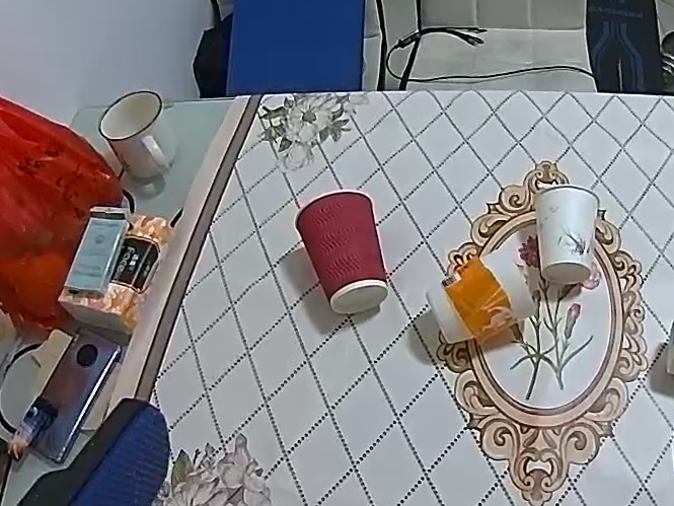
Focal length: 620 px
The way the orange cup seen at (476, 305) must go, vertically in the frame, to land at the red bag seen at (7, 182) is up.
If the robot picked up the red bag seen at (7, 182), it would carry it to the white floral cup seen at (567, 231) by moving it to the right in the frame.
The red ribbed cup seen at (342, 250), compared to the mug seen at (139, 132), appears on the right side in the image.
To get to the spot where the orange cup seen at (476, 305) is, the red ribbed cup seen at (342, 250) should go, by the camera's axes, 131 mm right, 49 mm down and 46 mm back.
Sliding the white floral cup seen at (567, 231) over to the mug seen at (139, 132) would move it in the image in this vertical direction: up.
